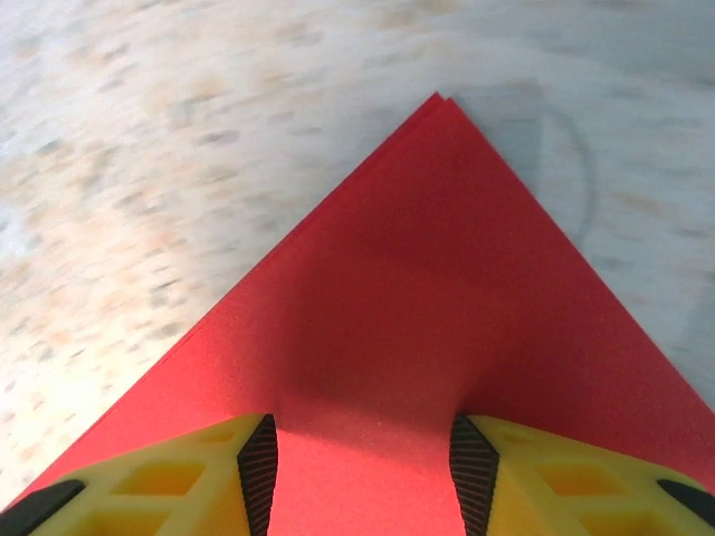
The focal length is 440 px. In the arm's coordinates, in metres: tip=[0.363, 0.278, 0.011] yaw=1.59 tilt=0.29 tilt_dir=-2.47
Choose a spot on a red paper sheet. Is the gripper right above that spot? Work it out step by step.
Red paper sheet: at (428, 296)
Spot straight below the gripper: (367, 430)
Gap right in the image: about 0.013 m
Gap up in the image: about 0.031 m
Image right, in the arm's axes = (cos(yaw), sin(yaw)) = (cos(1.59), sin(1.59)) = (-0.019, 1.000)
Image up, in the arm's axes = (-sin(yaw), cos(yaw)) = (-1.000, -0.019)
Move = gap right * image right + gap up * image up = 0.013 * (-0.019, 1.000) + 0.031 * (-1.000, -0.019) = (-0.031, 0.012) m
Target = tip + move = (0.363, 0.278) + (-0.031, 0.012) = (0.332, 0.290) m
Distance to move = sqrt((-0.031)^2 + 0.012^2) = 0.033 m
Lined up (within 0.02 m)? 0.033 >= 0.02, so no
